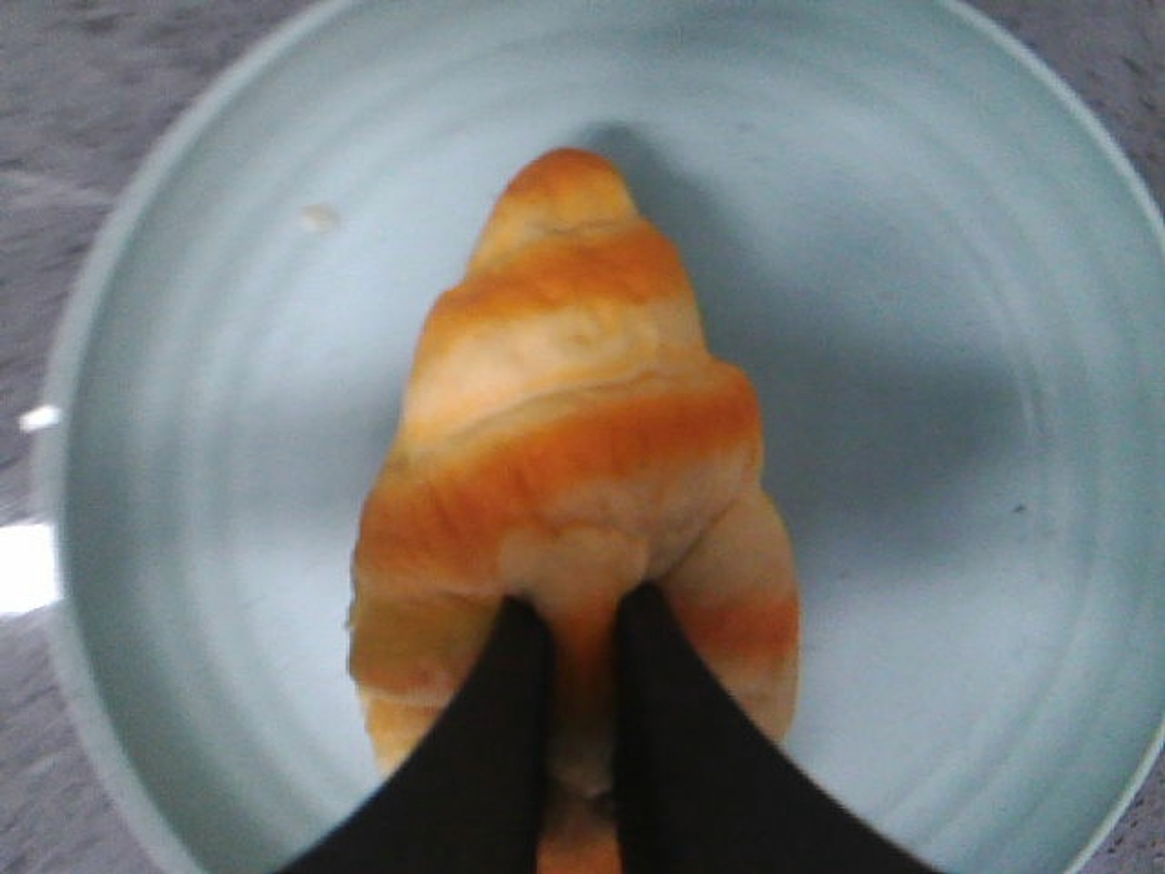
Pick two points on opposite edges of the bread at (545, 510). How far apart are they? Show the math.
Physical size ≈ 6.2 cm
Opposite edges: (367, 504), (779, 520)
Size in pixels = √((779 - 367)² + (520 - 504)²) = 412 px
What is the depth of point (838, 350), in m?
0.177
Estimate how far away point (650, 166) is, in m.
0.166
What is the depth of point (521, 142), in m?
0.162
